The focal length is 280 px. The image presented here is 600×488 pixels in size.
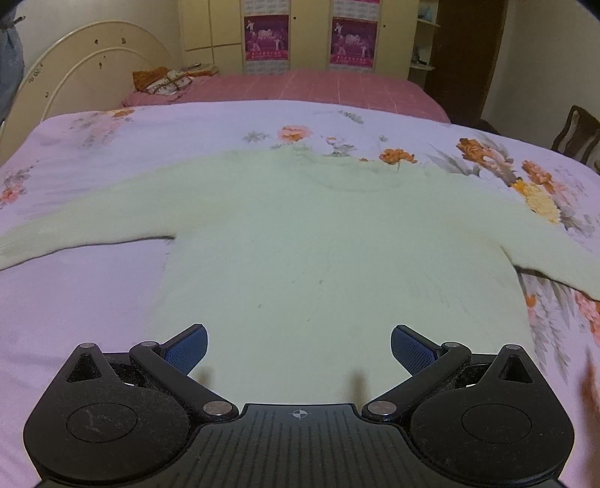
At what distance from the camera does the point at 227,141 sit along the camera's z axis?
0.541 m

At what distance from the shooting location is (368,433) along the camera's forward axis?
53mm

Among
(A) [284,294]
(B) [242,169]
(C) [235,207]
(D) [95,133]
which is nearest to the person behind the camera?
(A) [284,294]

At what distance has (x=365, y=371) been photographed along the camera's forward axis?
23.7cm

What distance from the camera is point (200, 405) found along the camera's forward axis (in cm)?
6.3

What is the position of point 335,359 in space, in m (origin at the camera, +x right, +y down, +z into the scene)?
(0.033, 0.091, 0.246)

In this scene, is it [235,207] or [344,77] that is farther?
[344,77]

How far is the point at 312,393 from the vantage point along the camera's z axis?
0.224 metres

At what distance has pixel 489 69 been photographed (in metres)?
2.107

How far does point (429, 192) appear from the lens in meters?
0.431

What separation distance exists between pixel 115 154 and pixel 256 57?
2.218 meters

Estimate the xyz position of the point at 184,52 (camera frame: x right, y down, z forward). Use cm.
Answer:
(-108.6, -195.8, 193.2)

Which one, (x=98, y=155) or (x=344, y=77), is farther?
(x=344, y=77)

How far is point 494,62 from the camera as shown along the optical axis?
2.014 metres

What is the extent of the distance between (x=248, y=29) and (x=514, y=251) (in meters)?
2.636

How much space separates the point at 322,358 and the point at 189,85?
270.8 cm

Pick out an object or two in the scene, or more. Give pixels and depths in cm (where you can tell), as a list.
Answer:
- pink cover (300,86)
- pale green sweater (330,255): 32.8 cm
- bedspread (93,300): 27.9 cm

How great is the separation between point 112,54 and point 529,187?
6.798 ft
